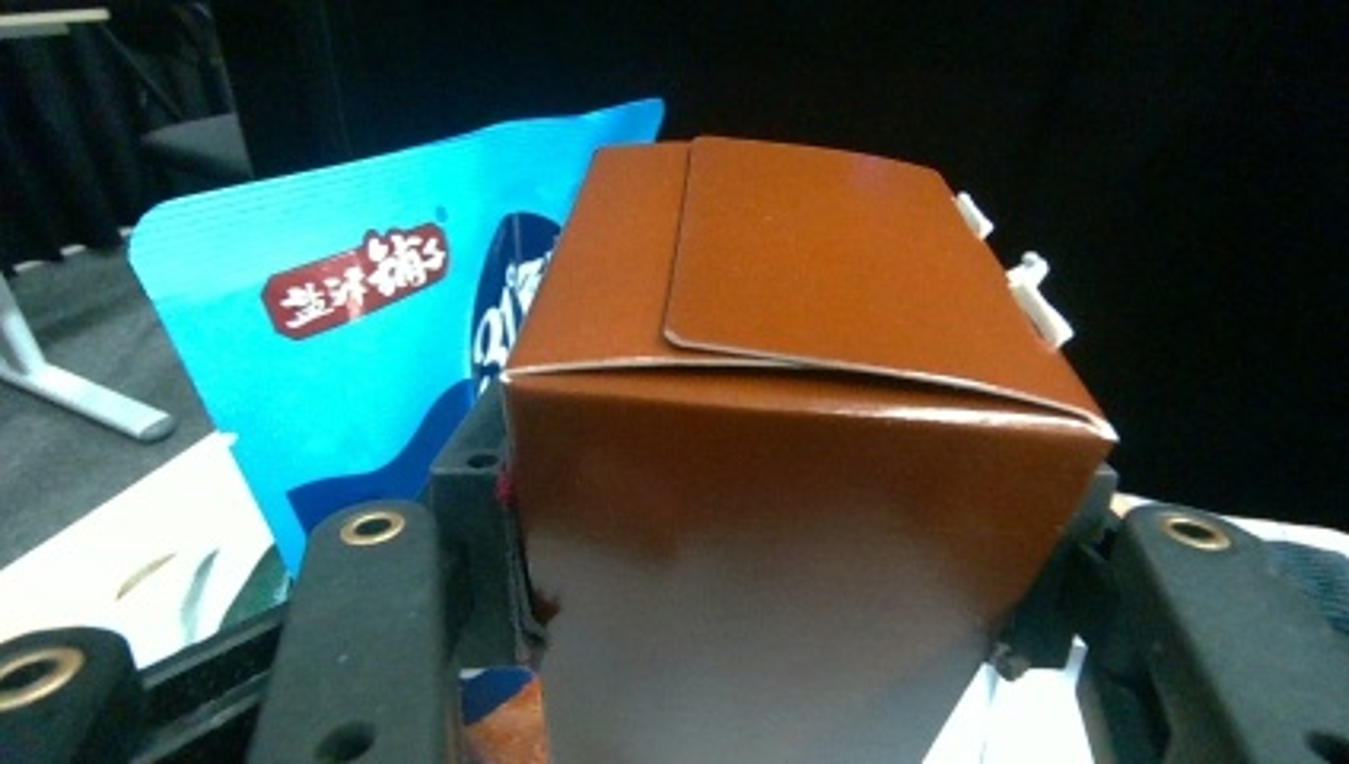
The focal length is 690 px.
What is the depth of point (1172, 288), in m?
0.924
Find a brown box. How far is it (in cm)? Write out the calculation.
Pixel: (812, 437)
Edges: (514, 452), (1109, 445)
Size in the image = sqrt((1109 - 514)**2 + (452 - 445)**2) = 595 px
True size ~ 5.4 cm
Depth = focal length * true size / size in the image = 690 * 5.4 / 595 = 6.3 cm
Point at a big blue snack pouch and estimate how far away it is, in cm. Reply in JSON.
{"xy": [338, 278], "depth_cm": 13.1}
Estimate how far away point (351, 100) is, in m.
1.238
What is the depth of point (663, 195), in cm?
9.5
